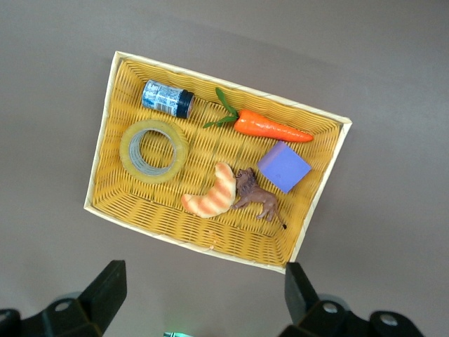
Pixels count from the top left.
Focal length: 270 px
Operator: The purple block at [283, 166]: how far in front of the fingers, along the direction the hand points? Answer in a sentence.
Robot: Along the tool axis, the purple block at [283, 166] sits beyond the tool tip by 29 cm.
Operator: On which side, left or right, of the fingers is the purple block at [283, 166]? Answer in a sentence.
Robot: Compared with the jaws, the purple block at [283, 166] is off to the right.
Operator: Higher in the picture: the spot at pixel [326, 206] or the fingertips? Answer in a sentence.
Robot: The spot at pixel [326, 206] is higher in the picture.
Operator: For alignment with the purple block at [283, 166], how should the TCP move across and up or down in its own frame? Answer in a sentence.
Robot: In the tool frame, pointing the fingers straight at the purple block at [283, 166] calls for a shift of 11 cm to the right and 3 cm up.
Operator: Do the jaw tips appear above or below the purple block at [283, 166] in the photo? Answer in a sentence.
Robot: In the photo, the jaw tips are below the purple block at [283, 166].
